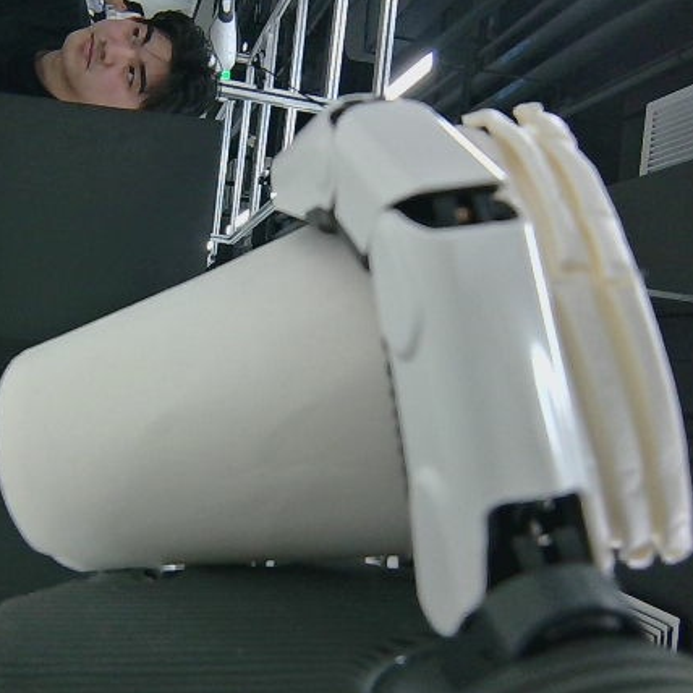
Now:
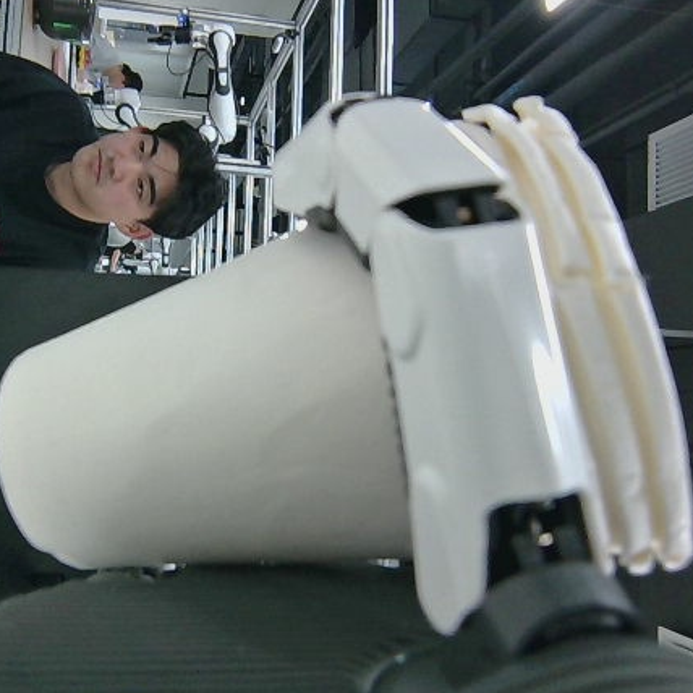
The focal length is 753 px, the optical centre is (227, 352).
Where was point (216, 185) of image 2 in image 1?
[208, 80]
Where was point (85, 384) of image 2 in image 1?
moved
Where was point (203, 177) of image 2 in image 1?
[195, 68]
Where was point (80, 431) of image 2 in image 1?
moved
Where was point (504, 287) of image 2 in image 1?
moved
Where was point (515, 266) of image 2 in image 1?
moved
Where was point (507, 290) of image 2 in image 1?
moved
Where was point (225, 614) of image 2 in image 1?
on the gripper
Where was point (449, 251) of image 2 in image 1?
moved
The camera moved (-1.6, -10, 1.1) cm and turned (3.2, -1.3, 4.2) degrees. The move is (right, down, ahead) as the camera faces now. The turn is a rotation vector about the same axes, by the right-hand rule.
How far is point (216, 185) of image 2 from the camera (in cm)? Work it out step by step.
In image 1: (208, 80)
Lens distortion: small
Corrected for the turn = (208, 80) rotated by (-3.2, 1.3, -4.2) degrees = (207, 128)
Disparity in y = 128 - 185 = -57 px
Pixels from centre = 128 - 352 = -224 px
Depth = (focal length * move down - pixels from centre * move ahead) / disparity = (753 * (-10) - (-224) * 1.1) / (-57) = (-7530 - (-246.4)) / (-57) = -7283.6 / (-57) = 127.8 cm
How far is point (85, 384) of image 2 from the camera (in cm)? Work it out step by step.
In image 1: it moved, so can't triangulate
Depth ≈ 12.5 cm
